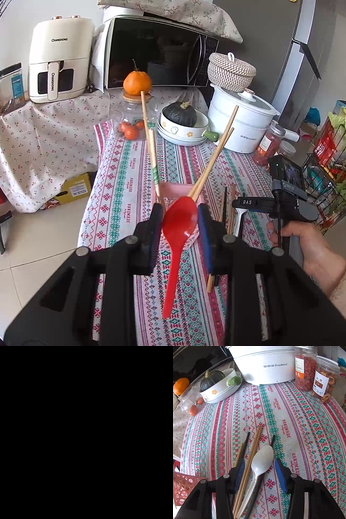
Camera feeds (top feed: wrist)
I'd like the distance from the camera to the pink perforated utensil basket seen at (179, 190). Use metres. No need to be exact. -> The pink perforated utensil basket seen at (179, 190) sits about 0.25 m away.
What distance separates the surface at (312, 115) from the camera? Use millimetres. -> The camera is 1787 mm from the surface at (312, 115).
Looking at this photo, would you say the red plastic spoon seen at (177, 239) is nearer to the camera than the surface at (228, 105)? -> yes
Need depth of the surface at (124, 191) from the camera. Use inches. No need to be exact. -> Estimated at 13 in.
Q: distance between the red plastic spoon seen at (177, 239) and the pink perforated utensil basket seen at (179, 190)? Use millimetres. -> approx 141 mm
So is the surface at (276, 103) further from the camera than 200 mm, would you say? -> yes
